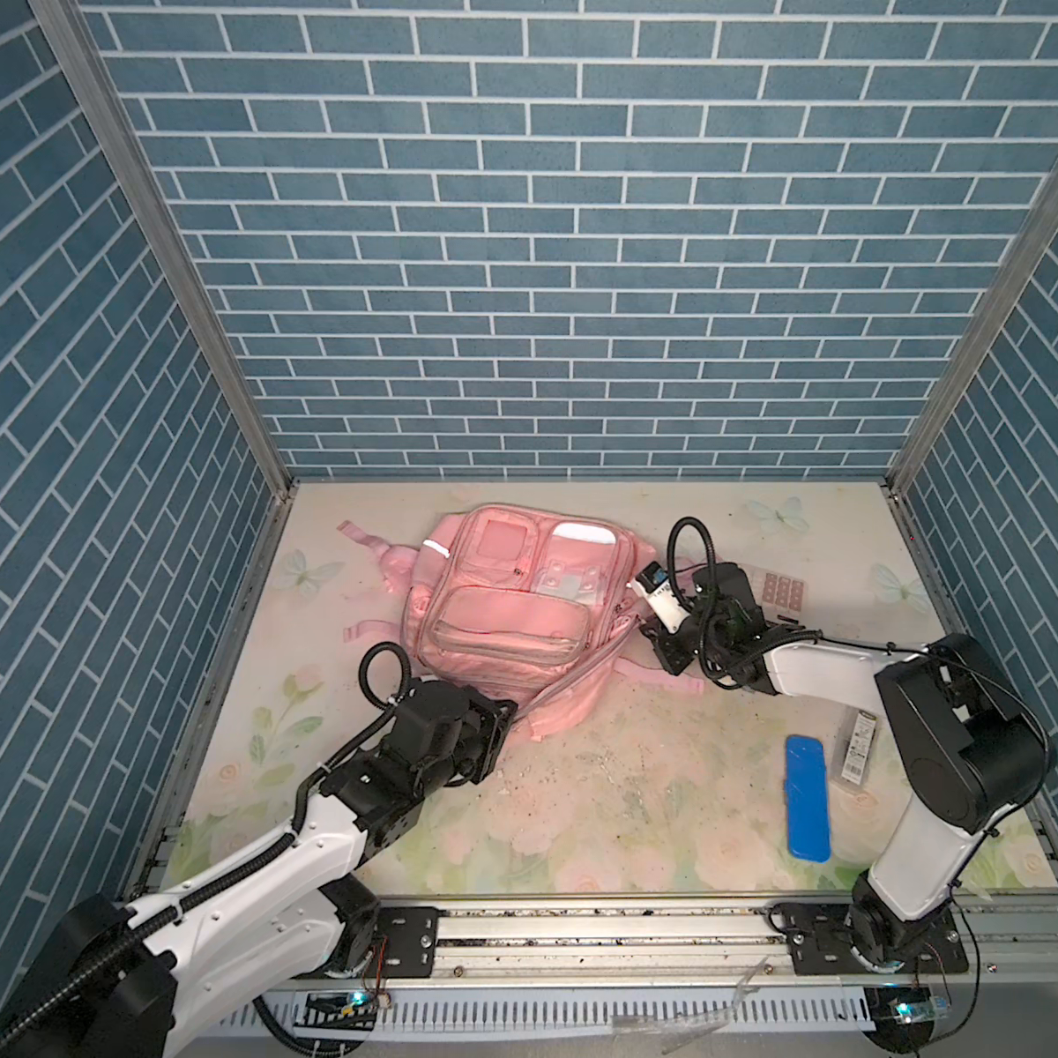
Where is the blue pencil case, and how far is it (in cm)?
(807, 806), 85.4 cm
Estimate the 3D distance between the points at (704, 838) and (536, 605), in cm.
39.3
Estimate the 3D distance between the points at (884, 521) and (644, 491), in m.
0.445
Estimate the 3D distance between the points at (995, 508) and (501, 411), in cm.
81.3
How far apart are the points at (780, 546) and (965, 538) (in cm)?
29.5
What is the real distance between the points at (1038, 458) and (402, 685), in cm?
91.4
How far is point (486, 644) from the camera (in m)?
0.893
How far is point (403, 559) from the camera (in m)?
1.076
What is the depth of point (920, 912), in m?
0.626
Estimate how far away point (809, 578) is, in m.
1.102
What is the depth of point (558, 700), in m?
0.842
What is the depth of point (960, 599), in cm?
110.7
